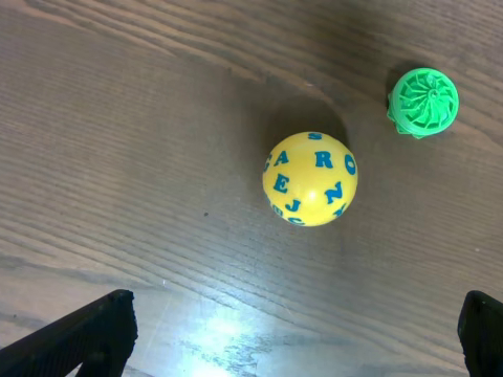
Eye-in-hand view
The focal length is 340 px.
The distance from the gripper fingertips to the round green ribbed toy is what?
215 mm.

